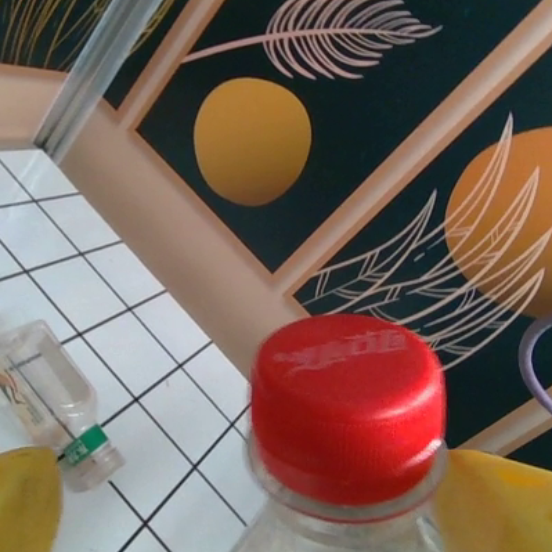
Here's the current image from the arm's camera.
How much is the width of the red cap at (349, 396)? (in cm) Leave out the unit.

2.9

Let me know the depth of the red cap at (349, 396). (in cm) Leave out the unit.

7.9

